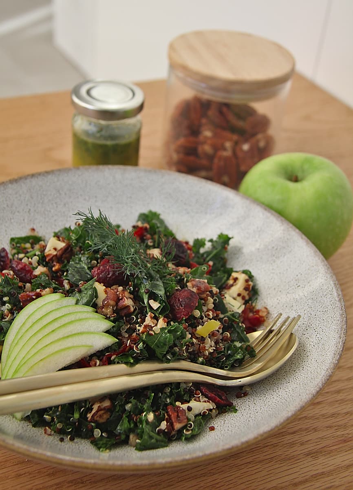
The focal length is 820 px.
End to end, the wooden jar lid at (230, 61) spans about 10 cm.
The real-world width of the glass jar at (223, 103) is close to 9 cm.
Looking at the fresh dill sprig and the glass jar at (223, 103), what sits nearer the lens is the fresh dill sprig.
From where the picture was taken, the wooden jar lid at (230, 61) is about 63 cm away.
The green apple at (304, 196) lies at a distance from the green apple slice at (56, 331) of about 21 cm.
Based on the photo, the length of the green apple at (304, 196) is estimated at 8 cm.
